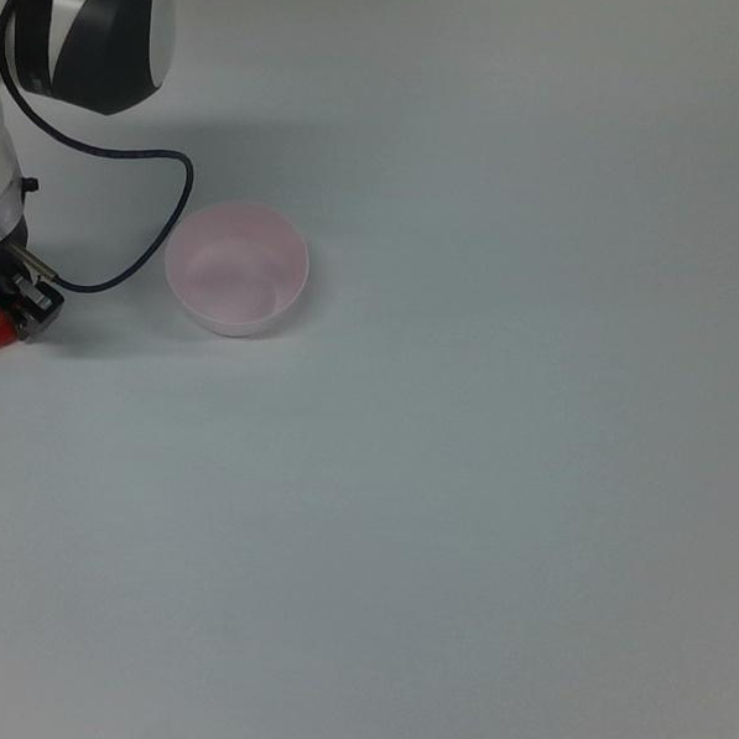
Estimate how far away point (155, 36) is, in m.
0.661
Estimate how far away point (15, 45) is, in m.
0.655
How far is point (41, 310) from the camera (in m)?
0.813
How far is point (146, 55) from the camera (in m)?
0.663
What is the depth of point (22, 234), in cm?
78.4
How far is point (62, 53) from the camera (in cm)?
65.5
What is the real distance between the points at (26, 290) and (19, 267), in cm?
1.9
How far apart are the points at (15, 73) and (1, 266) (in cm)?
15.7
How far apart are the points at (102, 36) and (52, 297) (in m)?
0.230
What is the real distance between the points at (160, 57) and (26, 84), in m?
0.087
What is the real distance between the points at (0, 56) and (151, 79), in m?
0.091
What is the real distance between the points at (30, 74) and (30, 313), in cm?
20.0
